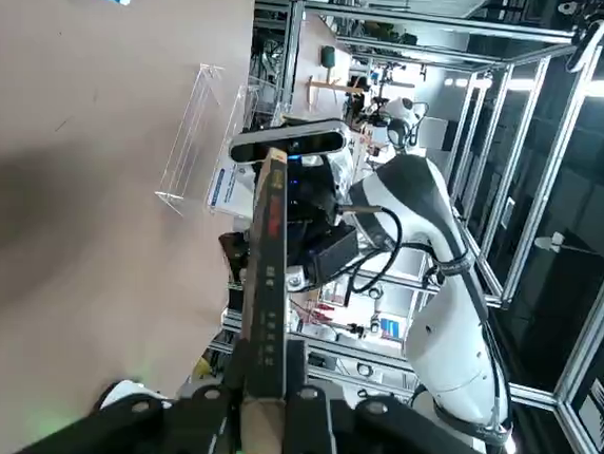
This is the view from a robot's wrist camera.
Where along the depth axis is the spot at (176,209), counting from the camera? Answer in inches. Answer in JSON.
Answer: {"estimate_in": 36.7}
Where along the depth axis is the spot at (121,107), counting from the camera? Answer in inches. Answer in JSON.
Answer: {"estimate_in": 26.1}
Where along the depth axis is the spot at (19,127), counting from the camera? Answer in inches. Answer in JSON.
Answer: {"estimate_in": 18.8}
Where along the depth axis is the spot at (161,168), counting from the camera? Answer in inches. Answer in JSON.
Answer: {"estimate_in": 32.7}
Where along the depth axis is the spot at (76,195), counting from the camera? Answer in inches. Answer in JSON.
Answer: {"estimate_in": 23.5}
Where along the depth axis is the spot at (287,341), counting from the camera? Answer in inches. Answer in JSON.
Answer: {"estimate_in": 5.7}
